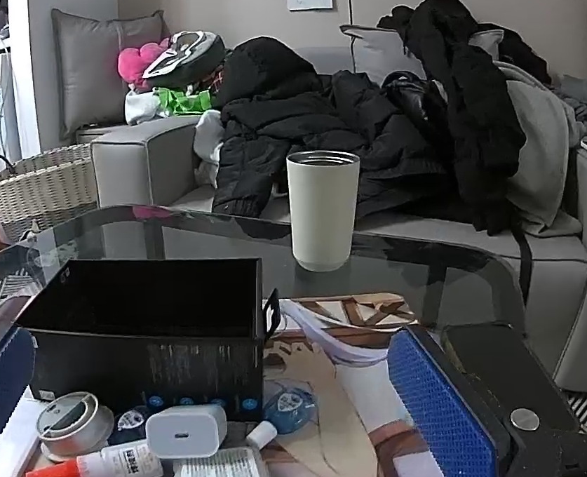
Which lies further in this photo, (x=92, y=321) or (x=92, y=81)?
(x=92, y=81)

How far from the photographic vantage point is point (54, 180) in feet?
3.607

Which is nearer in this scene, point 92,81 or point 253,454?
point 253,454

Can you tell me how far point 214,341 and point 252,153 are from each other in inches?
31.81

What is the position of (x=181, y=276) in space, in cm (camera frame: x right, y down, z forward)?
(-9.5, 3.3, 36.1)

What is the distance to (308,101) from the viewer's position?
44.62 inches

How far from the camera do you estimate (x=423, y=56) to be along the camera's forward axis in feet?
3.044

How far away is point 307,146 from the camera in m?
1.027

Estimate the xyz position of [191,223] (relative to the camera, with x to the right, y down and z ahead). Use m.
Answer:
(-0.168, -0.024, 0.694)

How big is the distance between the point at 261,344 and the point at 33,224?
1168mm

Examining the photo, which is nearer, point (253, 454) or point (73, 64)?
point (253, 454)

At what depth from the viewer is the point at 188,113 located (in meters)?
1.273

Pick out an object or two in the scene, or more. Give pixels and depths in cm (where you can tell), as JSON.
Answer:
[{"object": "open black box", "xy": [153, 340], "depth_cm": 25.3}, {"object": "white charger", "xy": [186, 429], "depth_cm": 22.3}, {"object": "cream tumbler", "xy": [322, 210], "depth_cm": 47.4}, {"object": "round grey tin", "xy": [73, 426], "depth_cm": 22.6}, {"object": "dark phone", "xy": [476, 347]}]

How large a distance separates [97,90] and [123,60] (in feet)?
0.520

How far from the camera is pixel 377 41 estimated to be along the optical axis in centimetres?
110.6

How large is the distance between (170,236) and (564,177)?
0.833 meters

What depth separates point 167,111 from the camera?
1319mm

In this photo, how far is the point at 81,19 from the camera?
1.334 meters
